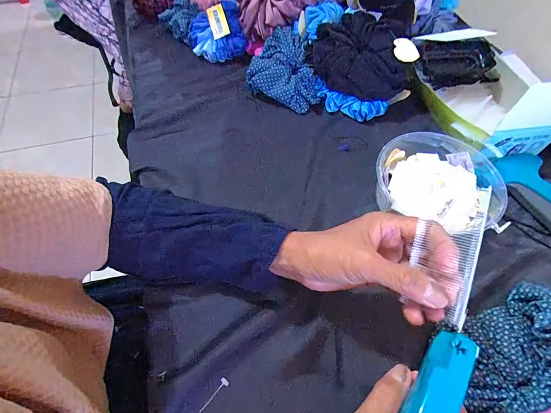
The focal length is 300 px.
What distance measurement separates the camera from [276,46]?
477mm

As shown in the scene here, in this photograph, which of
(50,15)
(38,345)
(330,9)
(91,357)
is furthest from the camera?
(50,15)

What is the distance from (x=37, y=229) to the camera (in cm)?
22.7

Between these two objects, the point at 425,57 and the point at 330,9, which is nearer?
the point at 425,57

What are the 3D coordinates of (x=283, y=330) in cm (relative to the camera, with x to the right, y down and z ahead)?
(0.9, 12.9, 30.8)

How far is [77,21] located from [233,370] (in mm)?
1283

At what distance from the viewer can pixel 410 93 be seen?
1.542 feet

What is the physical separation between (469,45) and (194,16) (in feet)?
1.597

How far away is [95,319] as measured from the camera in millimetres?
317

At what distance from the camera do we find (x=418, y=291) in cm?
21.2

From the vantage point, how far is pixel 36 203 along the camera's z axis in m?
0.230

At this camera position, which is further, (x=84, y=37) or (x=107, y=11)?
(x=84, y=37)

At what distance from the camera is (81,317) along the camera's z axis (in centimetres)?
29.3

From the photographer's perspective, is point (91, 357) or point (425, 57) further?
point (425, 57)

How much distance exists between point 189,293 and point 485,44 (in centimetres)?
57.2

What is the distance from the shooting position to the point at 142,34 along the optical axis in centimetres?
62.3

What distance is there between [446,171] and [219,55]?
0.422 m

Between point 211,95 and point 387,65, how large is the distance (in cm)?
28.4

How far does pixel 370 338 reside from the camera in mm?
305

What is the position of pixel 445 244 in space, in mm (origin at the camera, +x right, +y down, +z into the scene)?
(127, 29, 222)

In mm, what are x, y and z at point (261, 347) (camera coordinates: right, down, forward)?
(-14, 142, 300)

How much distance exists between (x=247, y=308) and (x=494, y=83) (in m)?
0.519

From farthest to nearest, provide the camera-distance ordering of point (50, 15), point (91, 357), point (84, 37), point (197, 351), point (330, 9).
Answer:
point (50, 15)
point (84, 37)
point (330, 9)
point (91, 357)
point (197, 351)
